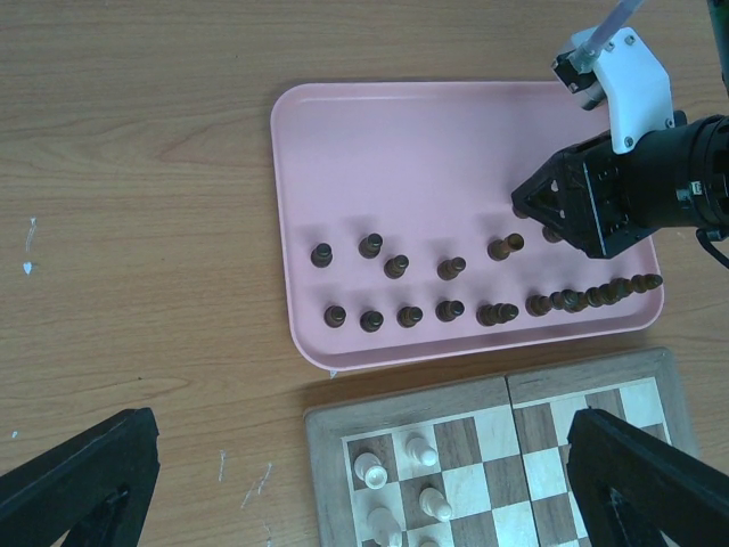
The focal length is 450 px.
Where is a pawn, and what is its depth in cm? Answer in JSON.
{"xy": [434, 504], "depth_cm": 27.8}
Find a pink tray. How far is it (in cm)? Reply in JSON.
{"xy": [416, 164], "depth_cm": 35.9}
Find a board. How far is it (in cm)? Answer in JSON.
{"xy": [497, 430], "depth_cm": 30.5}
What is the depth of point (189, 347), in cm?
30.3
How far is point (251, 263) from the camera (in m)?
0.322
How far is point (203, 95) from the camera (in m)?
0.340
